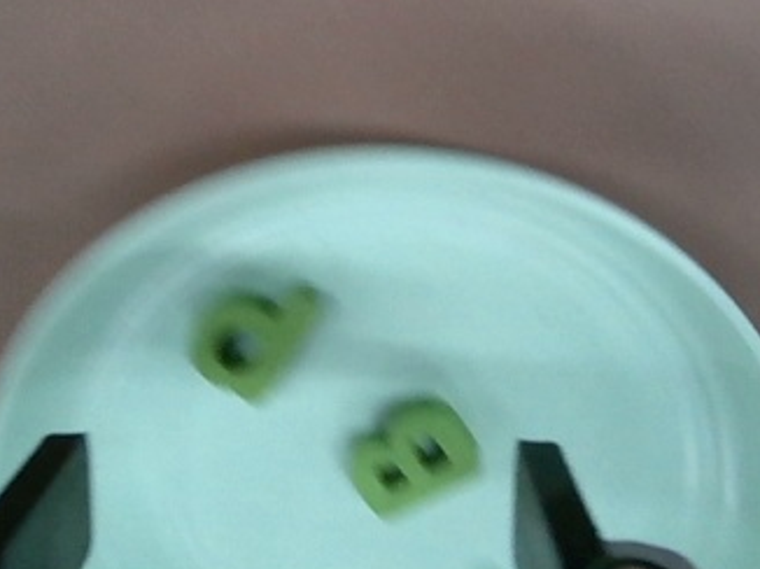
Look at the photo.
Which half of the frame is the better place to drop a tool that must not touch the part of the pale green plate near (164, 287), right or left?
Right

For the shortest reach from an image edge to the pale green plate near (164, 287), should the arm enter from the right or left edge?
Left

